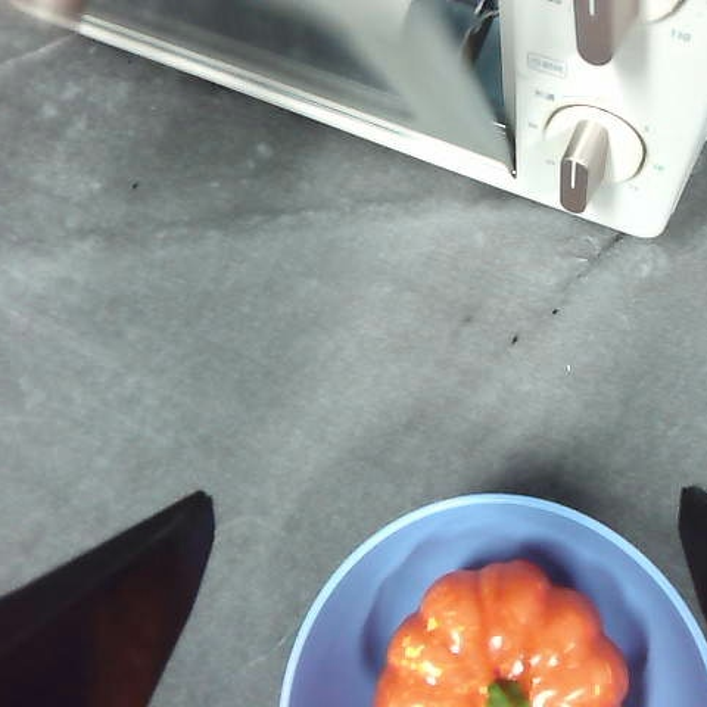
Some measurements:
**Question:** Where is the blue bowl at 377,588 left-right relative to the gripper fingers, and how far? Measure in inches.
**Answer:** 1.0 inches left

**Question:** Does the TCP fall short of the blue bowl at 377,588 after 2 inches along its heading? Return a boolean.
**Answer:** true

